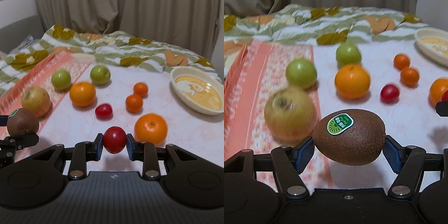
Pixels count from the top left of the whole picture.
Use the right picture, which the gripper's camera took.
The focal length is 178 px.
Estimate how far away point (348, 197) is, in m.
0.060
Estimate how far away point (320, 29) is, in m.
0.934
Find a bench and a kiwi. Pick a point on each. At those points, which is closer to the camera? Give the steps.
Bench: at (415, 121), depth ~ 25.9 cm
Kiwi: at (349, 137), depth ~ 12.6 cm
Depths: 12.6 < 25.9
Closer to the camera: kiwi
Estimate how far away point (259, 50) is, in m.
0.412
